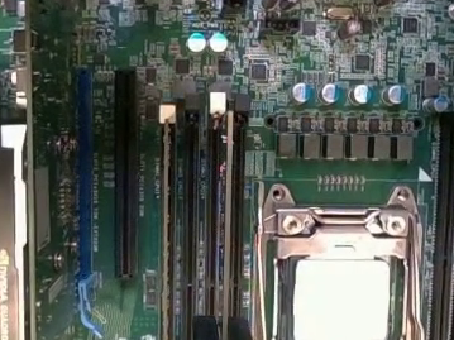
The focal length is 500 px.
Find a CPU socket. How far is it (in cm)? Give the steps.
Position in the image: (344, 292)
Edges: (272, 283), (419, 283)
Apparent span = 419 - 272 = 147 px
True span ≈ 6.8 cm
Depth = focal length · true span / apparent span = 500 · 6.8 / 147 = 23.1 cm
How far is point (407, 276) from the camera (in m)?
0.221
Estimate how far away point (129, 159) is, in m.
0.218
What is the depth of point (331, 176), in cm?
22.1
